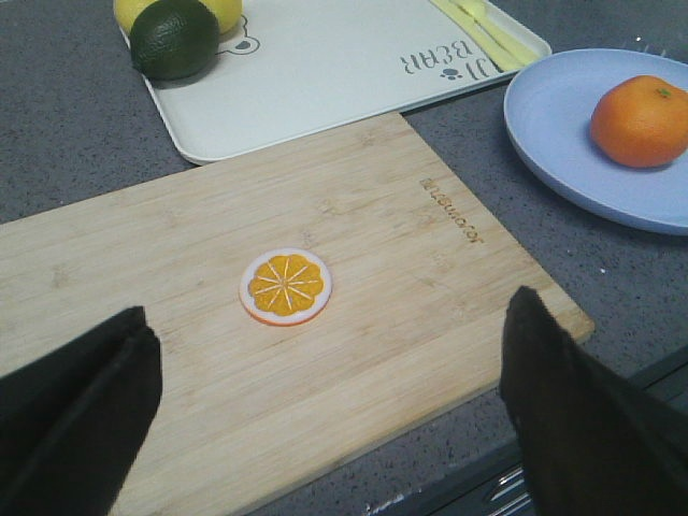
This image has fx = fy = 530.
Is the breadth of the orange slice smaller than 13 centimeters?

yes

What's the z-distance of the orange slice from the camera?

approximately 32.6 centimeters

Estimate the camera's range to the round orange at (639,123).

approximately 39.1 centimeters

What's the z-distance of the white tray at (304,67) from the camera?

approximately 51.8 centimeters

